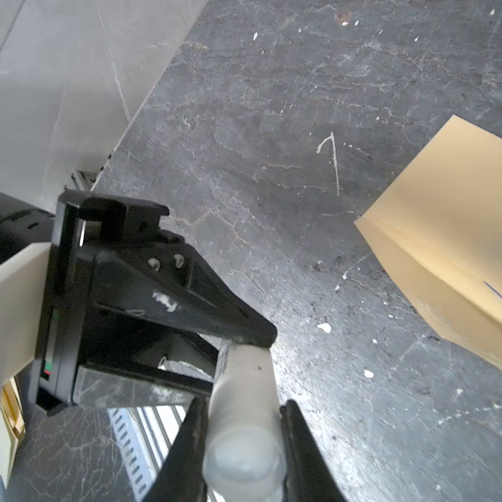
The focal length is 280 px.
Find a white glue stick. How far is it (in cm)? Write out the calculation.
Pixel: (244, 467)
Edges: (208, 422), (280, 422)
Apparent size = 280 − 208 = 72 px
Physical size ≈ 2.0 cm
Distance = focal length × physical size / apparent size = 280 × 2.0 / 72 = 7.8 cm
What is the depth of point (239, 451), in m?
0.07
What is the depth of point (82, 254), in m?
0.12
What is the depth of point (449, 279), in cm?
23.1
